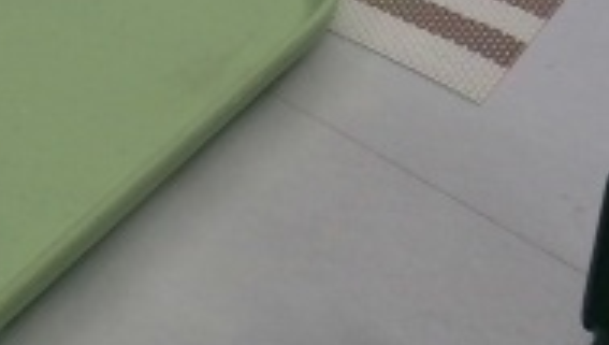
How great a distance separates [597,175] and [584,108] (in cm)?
2.0

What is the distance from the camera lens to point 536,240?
15.5 centimetres

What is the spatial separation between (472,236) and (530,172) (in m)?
0.024

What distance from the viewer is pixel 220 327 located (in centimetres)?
13.7

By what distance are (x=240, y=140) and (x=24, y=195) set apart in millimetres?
51

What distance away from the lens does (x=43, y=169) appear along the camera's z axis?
0.156m

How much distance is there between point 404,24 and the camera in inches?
7.61

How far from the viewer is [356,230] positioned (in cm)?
15.3

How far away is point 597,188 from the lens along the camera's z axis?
16.5 centimetres

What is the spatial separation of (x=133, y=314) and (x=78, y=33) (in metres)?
0.084

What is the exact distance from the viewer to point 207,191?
156 mm

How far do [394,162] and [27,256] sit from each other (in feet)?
0.277

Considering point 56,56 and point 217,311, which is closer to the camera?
point 217,311

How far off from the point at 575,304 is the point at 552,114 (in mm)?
51

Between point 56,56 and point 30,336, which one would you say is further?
point 56,56

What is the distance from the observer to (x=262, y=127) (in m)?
0.168

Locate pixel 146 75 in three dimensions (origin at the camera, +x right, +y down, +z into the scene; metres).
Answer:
(-0.041, -0.025, 0.175)

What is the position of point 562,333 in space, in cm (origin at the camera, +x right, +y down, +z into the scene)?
(4.9, 3.1, 14.3)

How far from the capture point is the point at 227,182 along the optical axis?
0.519 ft

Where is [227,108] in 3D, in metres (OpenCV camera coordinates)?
(-0.018, -0.015, 0.157)
